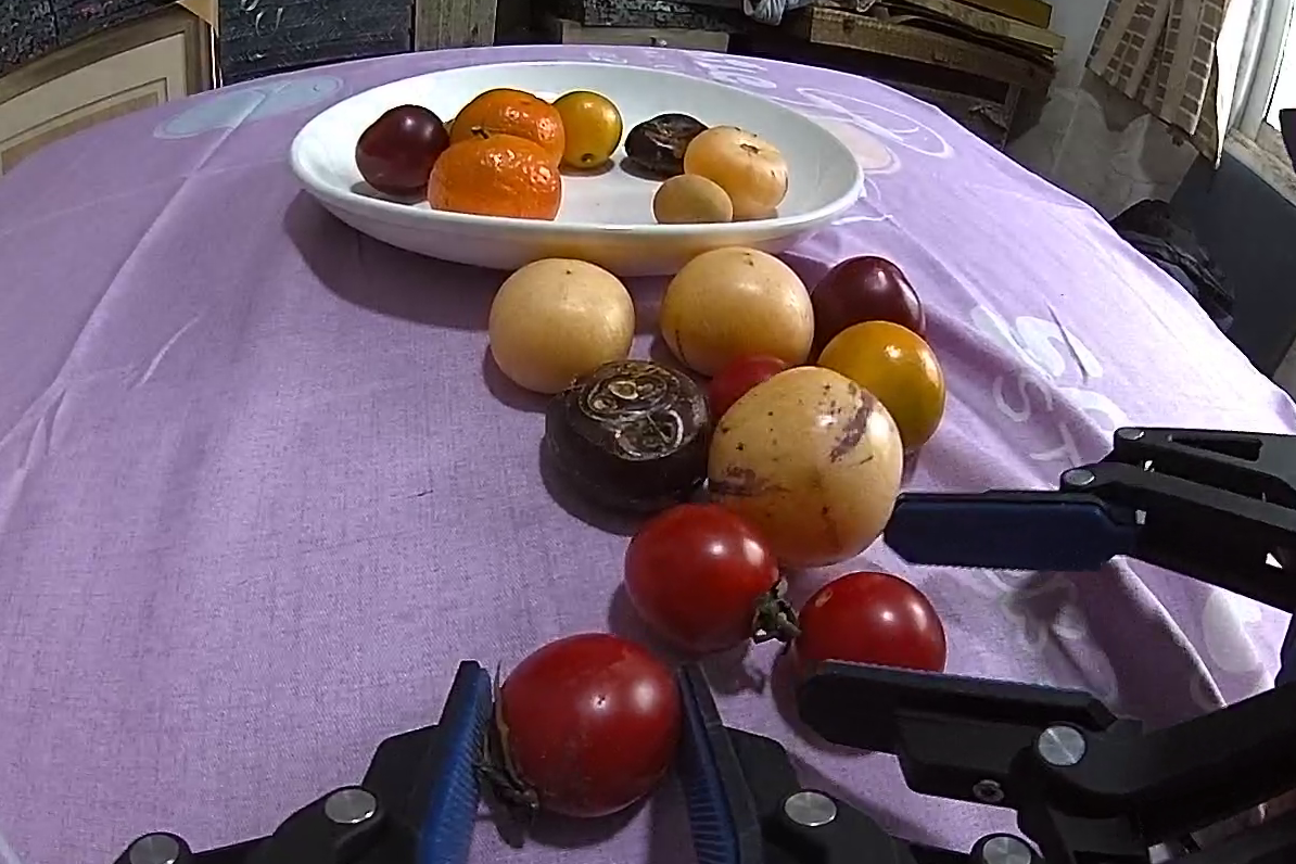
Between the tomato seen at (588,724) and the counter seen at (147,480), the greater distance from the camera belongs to the counter.
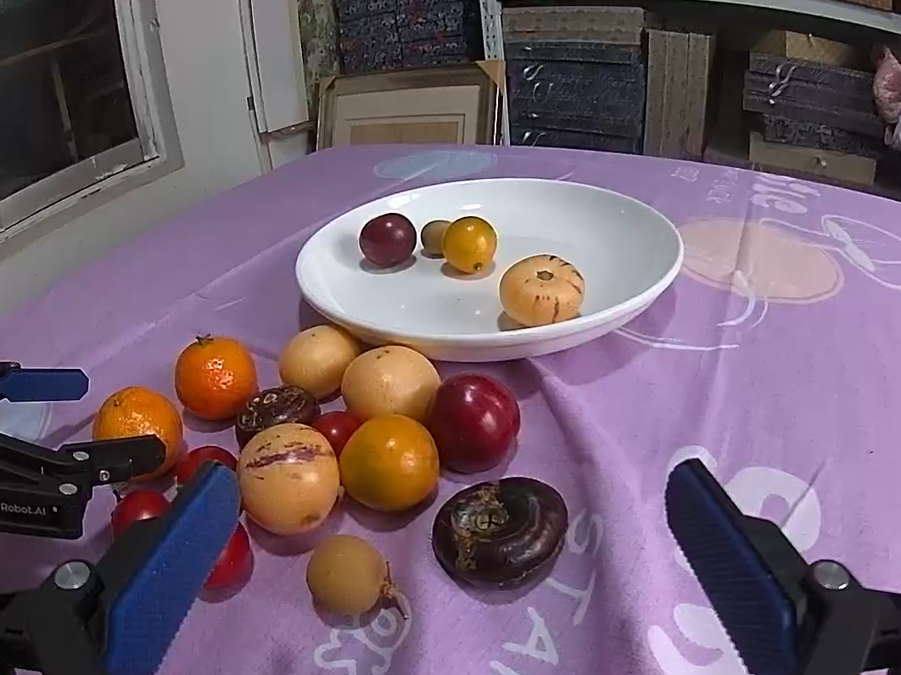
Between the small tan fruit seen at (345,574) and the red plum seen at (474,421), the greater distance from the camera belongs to the red plum.
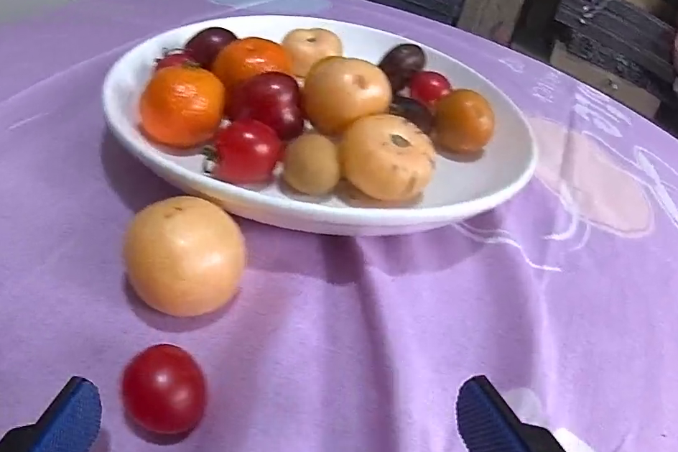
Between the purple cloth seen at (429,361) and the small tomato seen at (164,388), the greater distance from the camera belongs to the purple cloth.
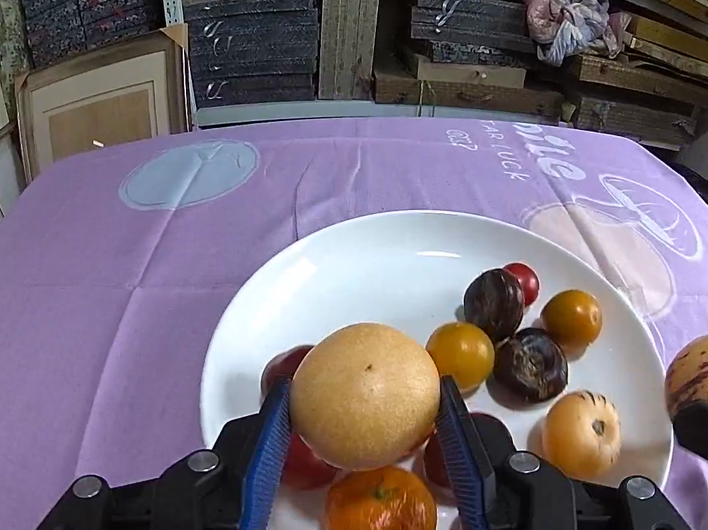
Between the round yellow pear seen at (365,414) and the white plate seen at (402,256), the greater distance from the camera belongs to the white plate.
